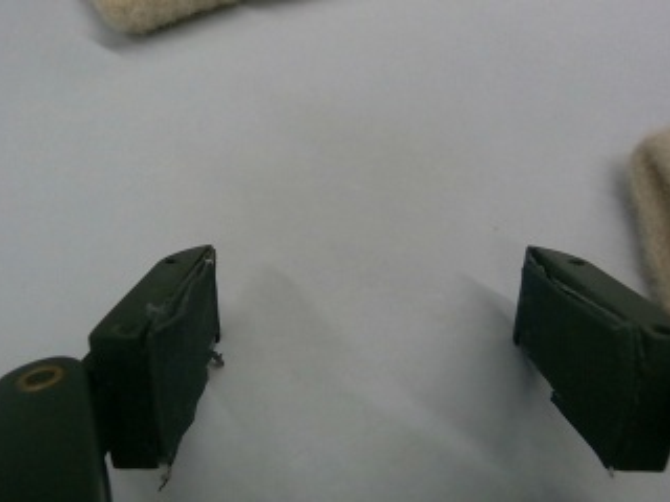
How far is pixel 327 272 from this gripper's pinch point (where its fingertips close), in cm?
1.0

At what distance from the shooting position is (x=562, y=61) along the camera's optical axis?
0.158 metres

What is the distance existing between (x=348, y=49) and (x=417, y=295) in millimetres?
95

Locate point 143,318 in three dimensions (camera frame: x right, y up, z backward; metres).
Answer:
(-0.026, -0.009, -0.061)

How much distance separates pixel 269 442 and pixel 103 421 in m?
0.044

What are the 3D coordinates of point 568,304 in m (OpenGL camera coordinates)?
(0.039, -0.009, -0.076)

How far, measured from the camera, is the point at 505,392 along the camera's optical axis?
0.335 ft

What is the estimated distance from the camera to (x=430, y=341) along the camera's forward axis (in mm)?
107

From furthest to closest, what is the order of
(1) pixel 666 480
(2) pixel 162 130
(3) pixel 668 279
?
1. (2) pixel 162 130
2. (3) pixel 668 279
3. (1) pixel 666 480

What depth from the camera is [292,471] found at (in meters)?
0.093

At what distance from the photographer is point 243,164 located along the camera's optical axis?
0.433ft

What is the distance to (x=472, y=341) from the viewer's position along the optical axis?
107 millimetres

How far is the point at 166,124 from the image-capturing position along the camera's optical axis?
13.9 cm

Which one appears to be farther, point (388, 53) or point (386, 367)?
point (388, 53)

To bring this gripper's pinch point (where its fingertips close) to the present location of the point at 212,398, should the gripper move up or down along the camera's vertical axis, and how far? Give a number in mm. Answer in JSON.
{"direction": "down", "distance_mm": 26}

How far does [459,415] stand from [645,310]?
46 mm

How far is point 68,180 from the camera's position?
0.128 metres

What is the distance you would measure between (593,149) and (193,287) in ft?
0.410

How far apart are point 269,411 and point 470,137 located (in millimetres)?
97

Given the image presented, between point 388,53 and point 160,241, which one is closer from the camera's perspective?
point 160,241

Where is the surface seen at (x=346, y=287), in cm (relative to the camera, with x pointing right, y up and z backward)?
(0.3, -0.9, -11.3)

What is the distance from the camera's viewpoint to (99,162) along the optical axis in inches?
5.17

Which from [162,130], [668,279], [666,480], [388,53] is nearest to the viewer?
[666,480]

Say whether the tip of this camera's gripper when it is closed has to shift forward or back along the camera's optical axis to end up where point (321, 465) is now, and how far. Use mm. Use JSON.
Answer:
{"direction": "back", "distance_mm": 18}

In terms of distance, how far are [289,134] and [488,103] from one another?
65 mm

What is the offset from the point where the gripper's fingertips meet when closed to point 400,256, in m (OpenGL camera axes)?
(0.009, 0.005, -0.005)
